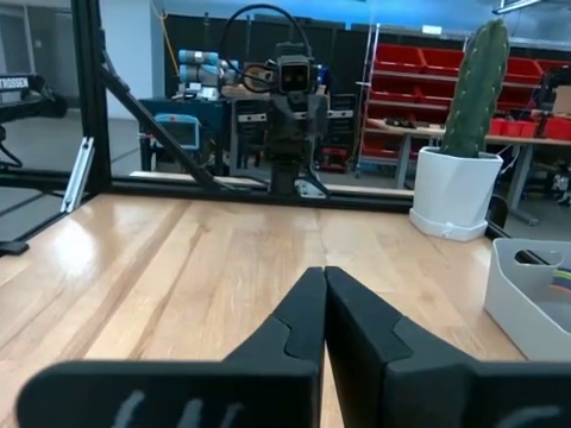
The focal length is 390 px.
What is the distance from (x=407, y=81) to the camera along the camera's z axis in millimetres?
3901

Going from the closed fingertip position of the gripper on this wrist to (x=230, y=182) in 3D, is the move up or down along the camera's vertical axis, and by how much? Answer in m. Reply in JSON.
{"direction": "up", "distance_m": 0.084}

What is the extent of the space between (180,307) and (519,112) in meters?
3.73

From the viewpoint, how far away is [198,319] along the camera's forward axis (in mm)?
386

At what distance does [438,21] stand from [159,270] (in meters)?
4.58

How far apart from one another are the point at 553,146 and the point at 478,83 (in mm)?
3447

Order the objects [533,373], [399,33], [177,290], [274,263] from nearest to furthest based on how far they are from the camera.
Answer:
1. [533,373]
2. [177,290]
3. [274,263]
4. [399,33]

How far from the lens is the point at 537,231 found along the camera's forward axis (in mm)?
3131

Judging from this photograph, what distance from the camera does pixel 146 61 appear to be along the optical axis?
451.3 centimetres

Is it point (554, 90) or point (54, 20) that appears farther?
point (54, 20)

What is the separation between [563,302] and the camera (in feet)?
1.49

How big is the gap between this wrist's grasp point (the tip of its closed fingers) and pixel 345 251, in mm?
461

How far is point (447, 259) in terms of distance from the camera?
0.56m

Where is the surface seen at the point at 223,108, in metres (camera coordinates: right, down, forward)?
(-0.423, -0.712, 2.615)

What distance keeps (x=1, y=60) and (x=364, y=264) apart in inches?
218.94

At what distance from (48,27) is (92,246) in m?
5.13

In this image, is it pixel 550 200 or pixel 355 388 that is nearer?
pixel 355 388

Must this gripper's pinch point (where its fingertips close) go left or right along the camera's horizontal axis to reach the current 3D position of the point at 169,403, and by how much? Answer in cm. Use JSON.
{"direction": "left", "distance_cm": 2.1}

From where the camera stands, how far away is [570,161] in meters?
3.53

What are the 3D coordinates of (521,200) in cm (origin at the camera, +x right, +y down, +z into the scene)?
(237.8, -13.6, 387.0)

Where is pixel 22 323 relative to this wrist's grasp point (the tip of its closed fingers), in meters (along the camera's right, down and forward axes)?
(-0.257, 0.084, 0.247)

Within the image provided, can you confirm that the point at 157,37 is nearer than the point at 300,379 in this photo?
No

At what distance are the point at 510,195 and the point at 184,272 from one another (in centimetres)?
380.6

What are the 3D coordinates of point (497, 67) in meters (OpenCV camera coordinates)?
(0.322, -0.223, 0.584)

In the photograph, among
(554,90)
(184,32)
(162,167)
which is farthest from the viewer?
(184,32)

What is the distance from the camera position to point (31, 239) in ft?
1.73

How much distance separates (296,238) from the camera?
1.954ft
